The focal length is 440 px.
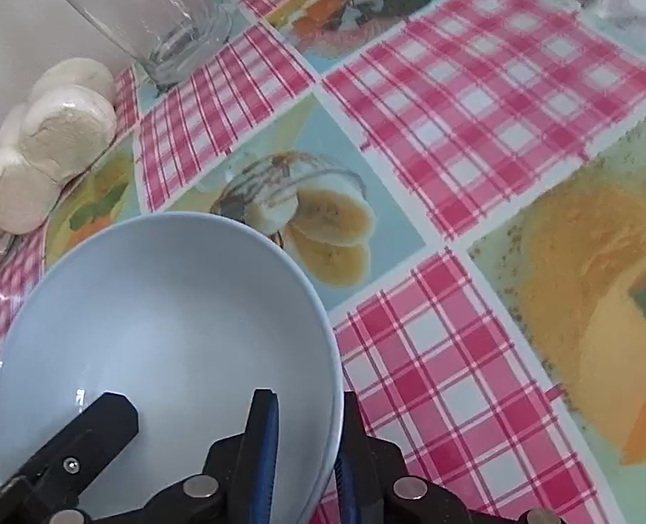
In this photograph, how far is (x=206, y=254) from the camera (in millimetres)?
140

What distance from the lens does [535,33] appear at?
16.8 centimetres

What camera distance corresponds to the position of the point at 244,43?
0.284 meters

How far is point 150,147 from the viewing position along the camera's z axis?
0.909 feet

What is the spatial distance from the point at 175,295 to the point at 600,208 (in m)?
0.151

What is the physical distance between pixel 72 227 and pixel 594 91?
0.334 metres

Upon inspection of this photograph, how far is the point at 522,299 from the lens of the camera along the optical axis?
0.128 m

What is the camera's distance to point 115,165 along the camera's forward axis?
29.6cm

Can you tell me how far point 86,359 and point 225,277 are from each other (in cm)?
6.3

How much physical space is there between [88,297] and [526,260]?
0.151 metres

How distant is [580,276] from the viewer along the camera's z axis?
0.398ft

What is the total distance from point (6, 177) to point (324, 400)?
329 millimetres

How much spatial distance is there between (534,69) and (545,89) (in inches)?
0.54

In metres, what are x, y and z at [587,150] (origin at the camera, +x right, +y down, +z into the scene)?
(0.097, -0.042, 0.135)

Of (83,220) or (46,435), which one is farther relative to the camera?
(83,220)

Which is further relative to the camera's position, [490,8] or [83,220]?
[83,220]

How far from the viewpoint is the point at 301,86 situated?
225mm

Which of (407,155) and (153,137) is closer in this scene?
(407,155)

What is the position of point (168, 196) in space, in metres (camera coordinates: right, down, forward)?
(-0.089, -0.039, 0.241)

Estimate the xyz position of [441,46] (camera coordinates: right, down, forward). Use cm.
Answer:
(5.9, -10.6, 19.1)

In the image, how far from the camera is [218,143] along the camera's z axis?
238 millimetres

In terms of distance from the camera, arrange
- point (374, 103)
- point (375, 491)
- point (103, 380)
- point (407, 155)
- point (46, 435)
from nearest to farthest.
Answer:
point (375, 491), point (46, 435), point (103, 380), point (407, 155), point (374, 103)

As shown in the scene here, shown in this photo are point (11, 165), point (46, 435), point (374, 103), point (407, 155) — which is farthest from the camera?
point (11, 165)
